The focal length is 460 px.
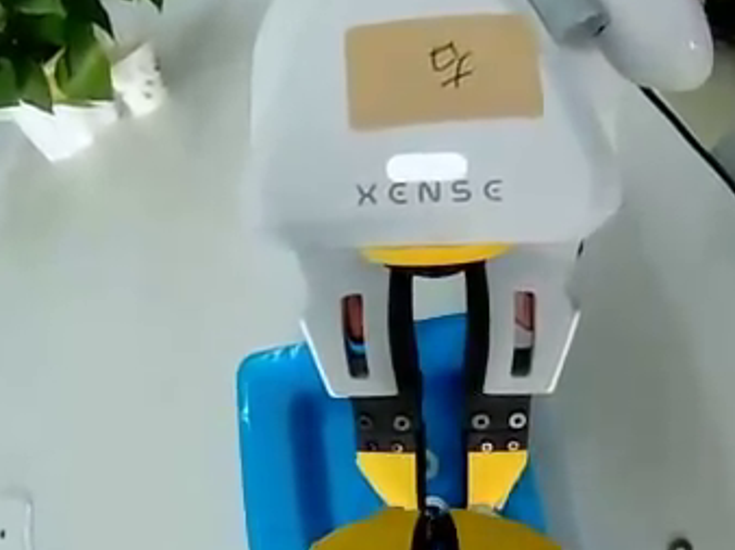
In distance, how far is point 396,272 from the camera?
0.445ft

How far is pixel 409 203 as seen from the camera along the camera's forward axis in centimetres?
5.9

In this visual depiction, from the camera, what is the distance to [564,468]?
20.1 cm

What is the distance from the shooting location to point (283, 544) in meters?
0.18

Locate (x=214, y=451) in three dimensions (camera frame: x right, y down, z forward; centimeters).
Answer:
(-9.1, 9.9, 24.2)

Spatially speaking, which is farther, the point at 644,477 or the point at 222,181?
the point at 222,181

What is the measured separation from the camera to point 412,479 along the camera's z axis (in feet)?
0.48

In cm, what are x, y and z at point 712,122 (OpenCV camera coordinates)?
(119.3, -57.4, 122.8)

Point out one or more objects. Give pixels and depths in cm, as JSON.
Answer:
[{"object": "blue container", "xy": [281, 435], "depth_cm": 22.3}]

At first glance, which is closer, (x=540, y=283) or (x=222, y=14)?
(x=540, y=283)

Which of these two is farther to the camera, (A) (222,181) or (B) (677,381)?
(A) (222,181)

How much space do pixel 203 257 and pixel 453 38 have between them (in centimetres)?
29.8

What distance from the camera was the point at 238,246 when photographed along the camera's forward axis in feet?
1.05

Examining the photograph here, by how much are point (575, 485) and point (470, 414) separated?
0.353ft

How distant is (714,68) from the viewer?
4.596ft

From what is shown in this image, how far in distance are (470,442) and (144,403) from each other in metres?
0.22

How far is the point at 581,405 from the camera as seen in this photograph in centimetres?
21.6

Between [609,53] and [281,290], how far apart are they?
0.833ft
